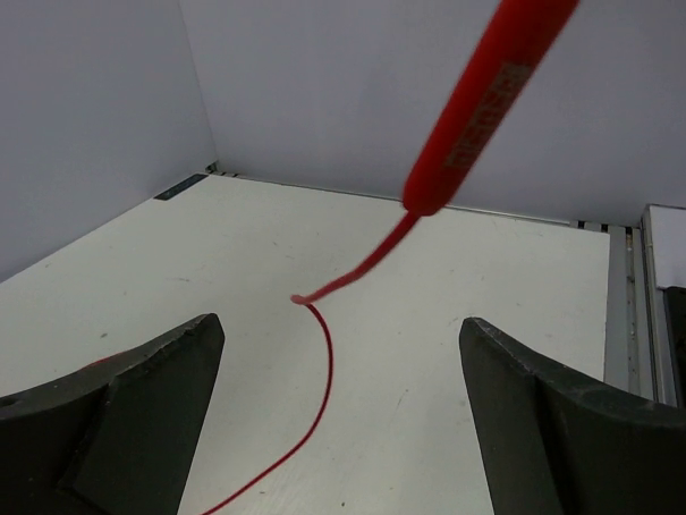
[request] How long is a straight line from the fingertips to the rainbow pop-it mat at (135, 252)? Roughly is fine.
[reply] No rainbow pop-it mat in view, so I can't say.
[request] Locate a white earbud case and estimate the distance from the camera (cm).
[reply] I can't answer that: there isn't a white earbud case in the photo.
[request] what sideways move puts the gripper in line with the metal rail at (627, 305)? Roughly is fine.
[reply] Seen from the wrist camera, the metal rail at (627, 305) is offset from the fingertips by 30cm right.
